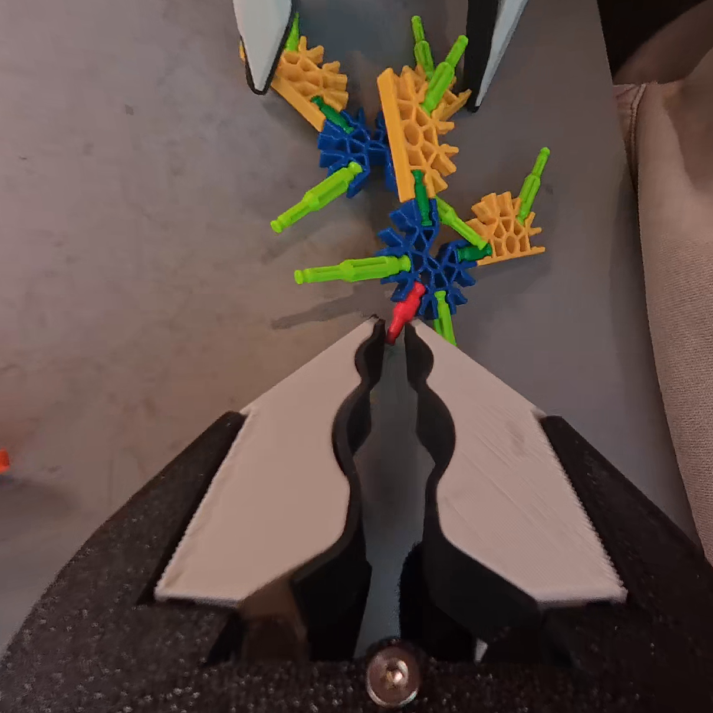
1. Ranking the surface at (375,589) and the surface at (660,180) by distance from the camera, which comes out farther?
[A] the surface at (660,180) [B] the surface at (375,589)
A
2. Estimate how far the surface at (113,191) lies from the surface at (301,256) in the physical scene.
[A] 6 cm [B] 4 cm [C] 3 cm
A
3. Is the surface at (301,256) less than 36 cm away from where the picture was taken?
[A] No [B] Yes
B
